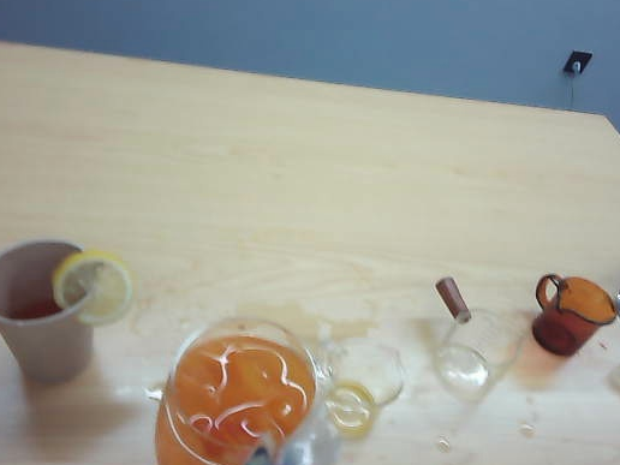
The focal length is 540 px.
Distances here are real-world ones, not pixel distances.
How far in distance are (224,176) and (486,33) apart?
1.729 meters

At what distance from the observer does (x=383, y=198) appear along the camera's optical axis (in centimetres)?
66.7

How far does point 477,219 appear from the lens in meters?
0.675

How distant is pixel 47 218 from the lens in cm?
54.1

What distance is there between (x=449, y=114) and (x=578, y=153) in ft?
0.681

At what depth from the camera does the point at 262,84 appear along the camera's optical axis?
79.8 cm

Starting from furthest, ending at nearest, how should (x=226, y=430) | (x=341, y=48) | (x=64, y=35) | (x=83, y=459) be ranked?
(x=341, y=48)
(x=64, y=35)
(x=83, y=459)
(x=226, y=430)

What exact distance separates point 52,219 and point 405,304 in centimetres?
35.8

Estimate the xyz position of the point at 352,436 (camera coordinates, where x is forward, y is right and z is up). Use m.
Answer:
(0.438, 0.035, -0.166)

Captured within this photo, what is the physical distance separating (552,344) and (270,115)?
1.478ft

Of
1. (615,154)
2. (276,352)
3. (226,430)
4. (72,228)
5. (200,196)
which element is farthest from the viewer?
(615,154)

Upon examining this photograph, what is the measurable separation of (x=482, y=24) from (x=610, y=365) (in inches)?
68.91

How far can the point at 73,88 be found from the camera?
699 millimetres

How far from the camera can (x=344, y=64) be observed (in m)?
2.034

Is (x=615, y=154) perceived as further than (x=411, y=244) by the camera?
Yes

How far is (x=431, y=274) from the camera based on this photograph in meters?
0.590

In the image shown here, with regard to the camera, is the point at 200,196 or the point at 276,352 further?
the point at 200,196

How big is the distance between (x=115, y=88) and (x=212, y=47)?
1.274 m

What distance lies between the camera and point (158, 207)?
1.908ft

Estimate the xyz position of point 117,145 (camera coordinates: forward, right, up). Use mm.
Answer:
(638, -221, 99)

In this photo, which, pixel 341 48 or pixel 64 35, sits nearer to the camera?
pixel 64 35

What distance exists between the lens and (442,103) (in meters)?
0.866

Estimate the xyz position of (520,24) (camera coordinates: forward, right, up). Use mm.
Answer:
(2039, 781, 769)
